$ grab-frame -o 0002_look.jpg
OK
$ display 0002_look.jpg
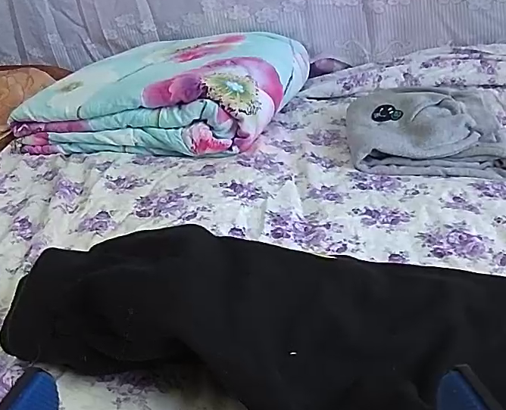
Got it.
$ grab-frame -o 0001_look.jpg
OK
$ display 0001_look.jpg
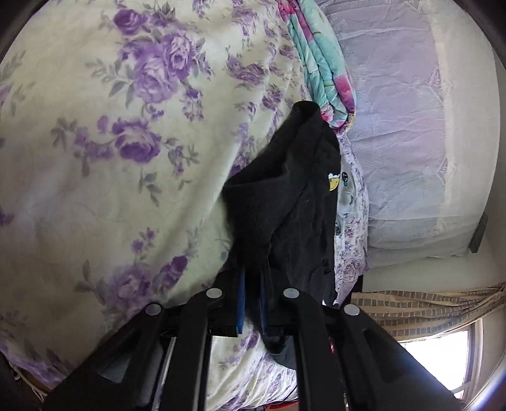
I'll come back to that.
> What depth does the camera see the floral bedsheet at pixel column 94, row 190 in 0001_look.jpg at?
4.7 cm
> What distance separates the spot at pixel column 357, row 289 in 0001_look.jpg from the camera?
107.7 cm
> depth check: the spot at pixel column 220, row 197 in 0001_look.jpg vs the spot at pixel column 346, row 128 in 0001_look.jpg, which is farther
the spot at pixel column 346, row 128 in 0001_look.jpg
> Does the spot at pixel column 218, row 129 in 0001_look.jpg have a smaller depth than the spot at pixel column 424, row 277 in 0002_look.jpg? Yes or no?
yes
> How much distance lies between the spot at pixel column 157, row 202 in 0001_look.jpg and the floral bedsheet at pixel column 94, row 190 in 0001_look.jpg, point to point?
2.6 cm
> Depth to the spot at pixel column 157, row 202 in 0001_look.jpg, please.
6.9 cm
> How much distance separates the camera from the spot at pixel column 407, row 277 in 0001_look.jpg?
96.7 cm
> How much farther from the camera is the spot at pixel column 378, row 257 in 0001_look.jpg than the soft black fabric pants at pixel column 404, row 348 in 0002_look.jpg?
83.2 cm
